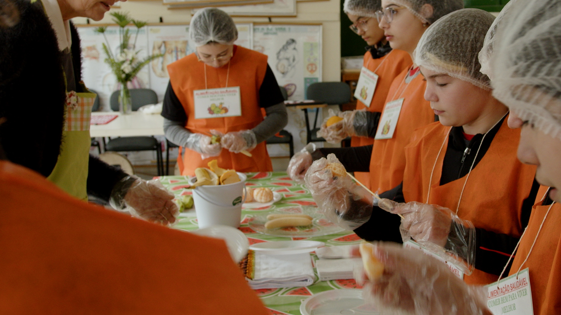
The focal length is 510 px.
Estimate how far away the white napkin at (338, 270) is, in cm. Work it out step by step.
Endpoints: (316, 269), (362, 268)
Real size ≈ 15.9 cm
Apparent size = √((362 - 316)² + (269 - 268)²) = 46 px
Depth = focal length × real size / apparent size = 510 × 15.9 / 46 = 176.3 cm
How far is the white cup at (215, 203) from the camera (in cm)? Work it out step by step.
Endpoints: (238, 173), (238, 227)
Real size ≈ 22.9 cm
Apparent size = 227 - 173 = 54 px
Depth = focal length × real size / apparent size = 510 × 22.9 / 54 = 216.3 cm
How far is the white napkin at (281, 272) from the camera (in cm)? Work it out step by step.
Endpoints: (252, 269), (314, 272)
Real size ≈ 21.6 cm
Apparent size = √((314 - 252)² + (272 - 269)²) = 62 px
Depth = focal length × real size / apparent size = 510 × 21.6 / 62 = 177.7 cm
